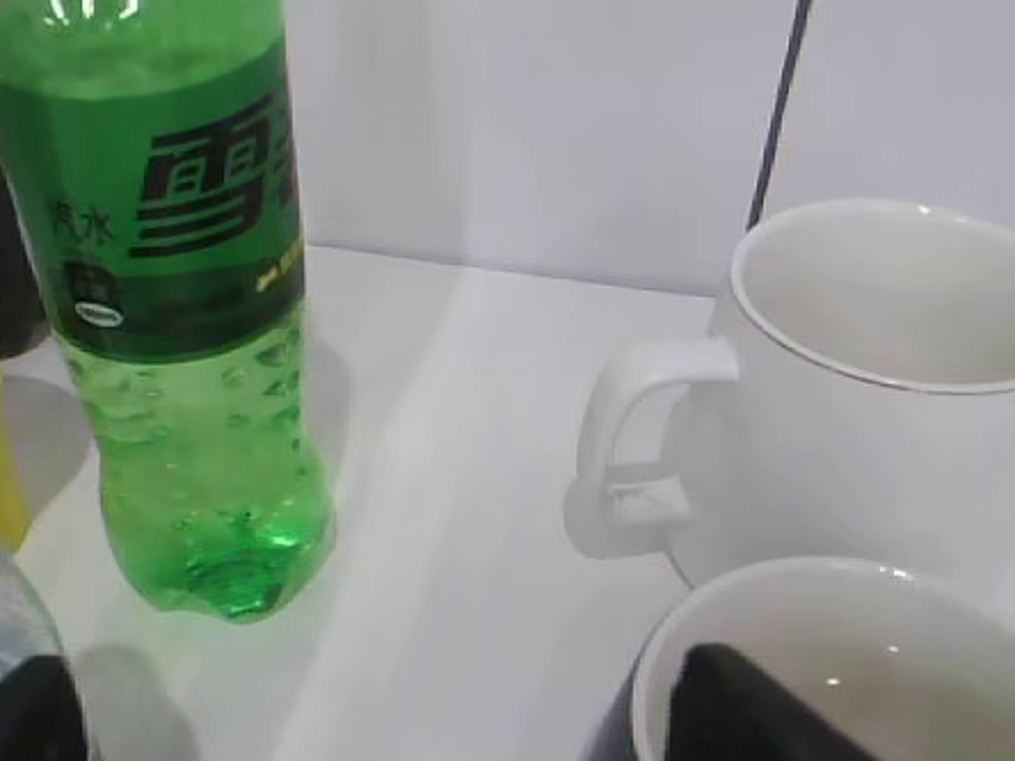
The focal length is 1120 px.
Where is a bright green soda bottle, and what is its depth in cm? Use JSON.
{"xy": [140, 113], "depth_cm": 19.8}
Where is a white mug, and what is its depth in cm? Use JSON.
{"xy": [876, 405], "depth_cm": 23.8}
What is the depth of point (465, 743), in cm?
27.1
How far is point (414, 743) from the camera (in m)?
0.272
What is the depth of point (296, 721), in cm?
27.7
